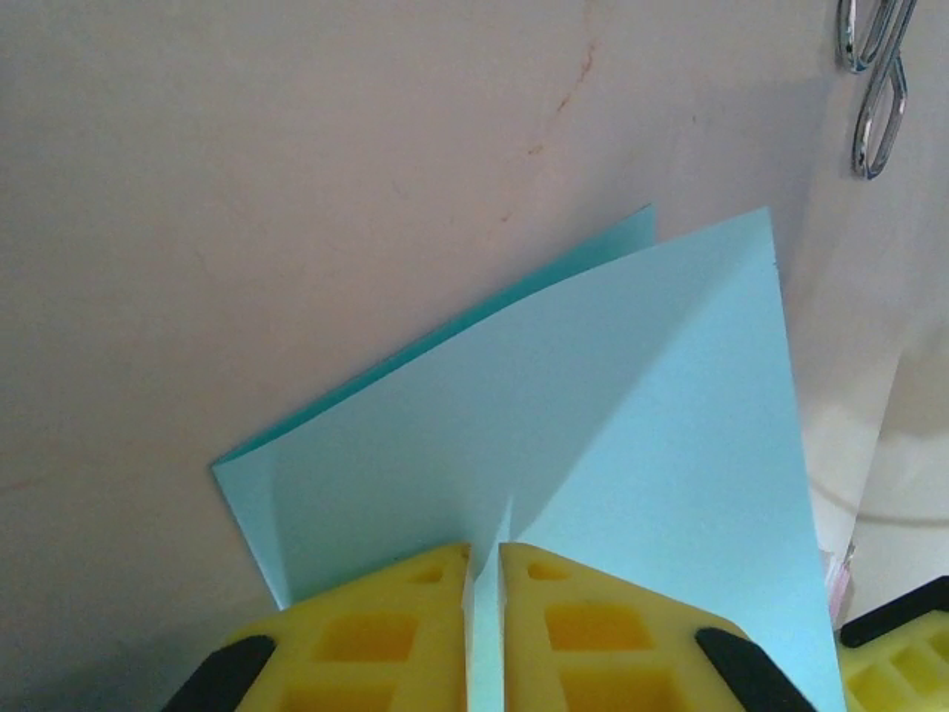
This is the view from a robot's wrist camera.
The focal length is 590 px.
pointing line of jaws within 1.5 cm of the paper at (608, 423)
No
